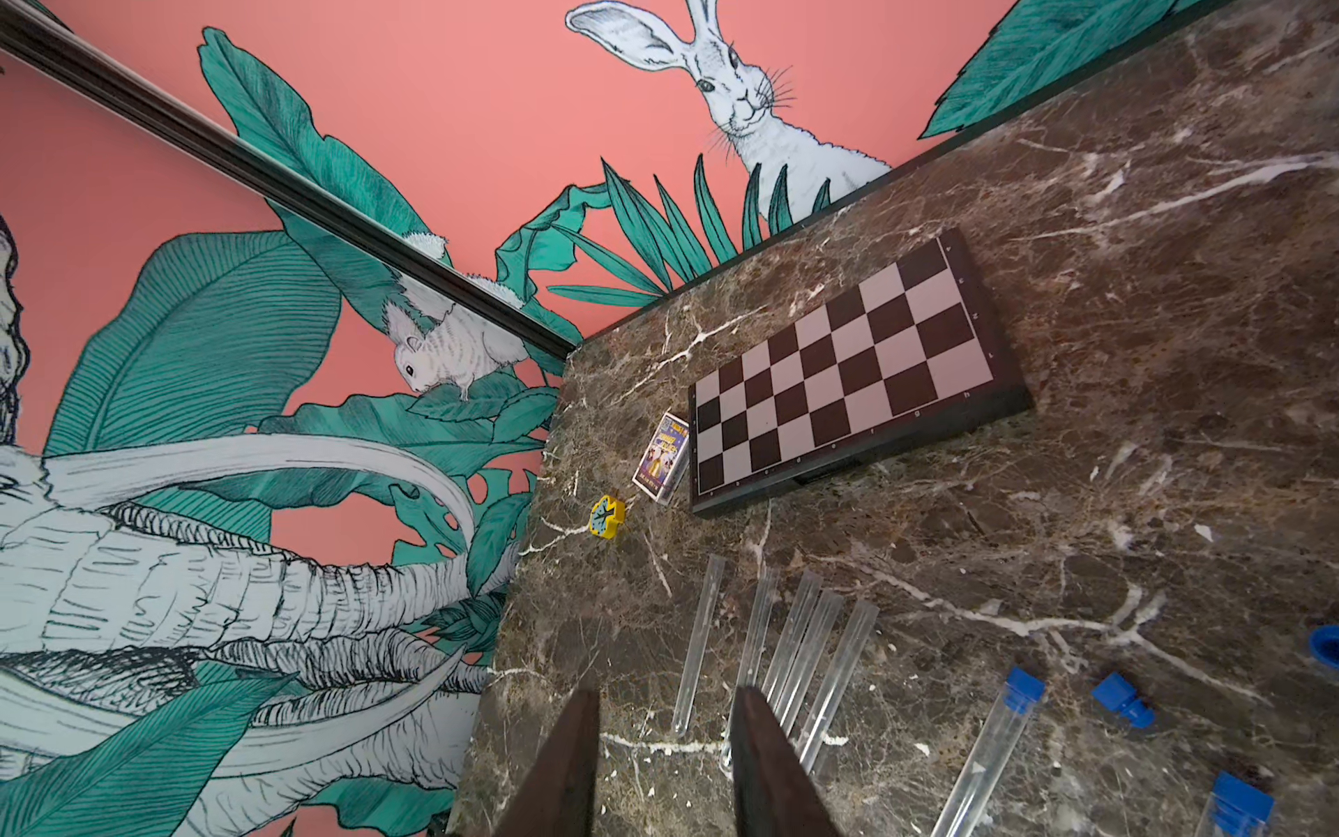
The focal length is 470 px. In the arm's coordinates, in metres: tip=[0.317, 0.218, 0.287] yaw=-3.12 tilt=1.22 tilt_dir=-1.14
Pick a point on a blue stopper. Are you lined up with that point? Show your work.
Blue stopper: pixel (1113, 692)
Where the gripper would land if lowered vertically: (1037, 737)
Error right in the picture ≈ 0.040 m
Error up in the picture ≈ 0.017 m
Picture right, in the arm's axes = (cos(yaw), sin(yaw)) = (cos(-3.12), sin(-3.12)) = (-1.000, -0.022)
Picture up, in the arm's axes = (-sin(yaw), cos(yaw)) = (0.022, -1.000)
Move = error right · picture right + error up · picture up = 0.040 · (-1.000, -0.022) + 0.017 · (0.022, -1.000) = (-0.040, -0.018) m
Goal = tip + move = (0.317, 0.218) + (-0.040, -0.018) = (0.277, 0.200) m
Distance to move = √((-0.040)² + (-0.018)²) = 0.044 m
Lined up (within 0.02 m)? 0.044 ≥ 0.02, so no
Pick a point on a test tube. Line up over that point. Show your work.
Test tube: pixel (1011, 713)
Where the gripper would land if lowered vertically: (1037, 737)
Error right in the picture ≈ -0.008 m
Error up in the picture ≈ 0.011 m
Picture right, in the arm's axes = (cos(yaw), sin(yaw)) = (cos(-3.12), sin(-3.12)) = (-1.000, -0.022)
Picture up, in the arm's axes = (-sin(yaw), cos(yaw)) = (0.022, -1.000)
Move = error right · picture right + error up · picture up = -0.008 · (-1.000, -0.022) + 0.011 · (0.022, -1.000) = (0.008, -0.011) m
Goal = tip + move = (0.317, 0.218) + (0.008, -0.011) = (0.325, 0.207) m
Distance to move = √(0.008² + (-0.011)²) = 0.014 m
Already lined up (within 0.02 m)? 0.014 < 0.02, so yes
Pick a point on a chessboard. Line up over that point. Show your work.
Chessboard: pixel (890, 370)
Where the gripper would land if lowered vertically: (1037, 737)
Error right in the picture ≈ -0.007 m
Error up in the picture ≈ 0.222 m
Picture right, in the arm's axes = (cos(yaw), sin(yaw)) = (cos(-3.12), sin(-3.12)) = (-1.000, -0.022)
Picture up, in the arm's axes = (-sin(yaw), cos(yaw)) = (0.022, -1.000)
Move = error right · picture right + error up · picture up = -0.007 · (-1.000, -0.022) + 0.222 · (0.022, -1.000) = (0.012, -0.222) m
Goal = tip + move = (0.317, 0.218) + (0.012, -0.222) = (0.329, -0.004) m
Distance to move = √(0.012² + (-0.222)²) = 0.222 m
Already lined up (within 0.02 m)? 0.222 ≥ 0.02, so no
